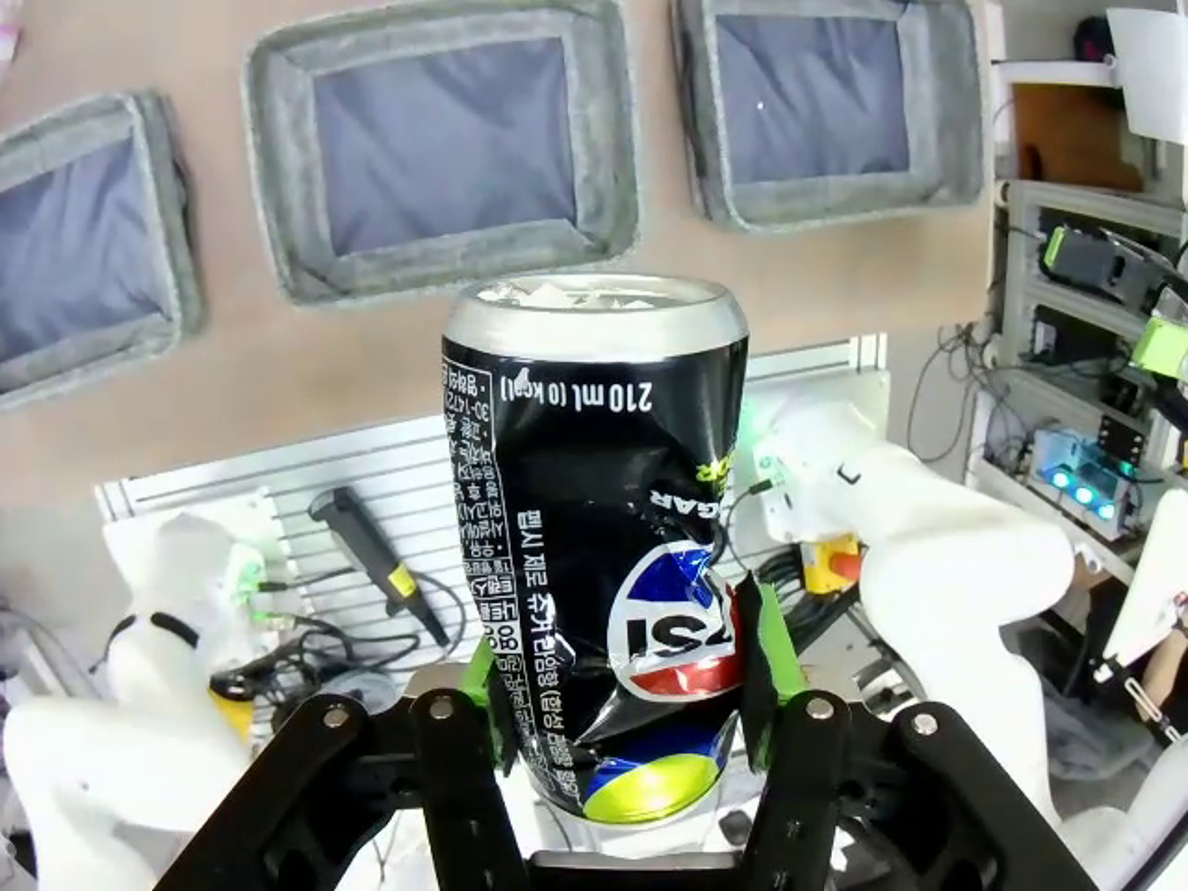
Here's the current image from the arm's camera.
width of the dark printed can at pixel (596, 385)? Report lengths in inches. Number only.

1.7

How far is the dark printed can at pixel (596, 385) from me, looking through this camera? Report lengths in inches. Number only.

3.8

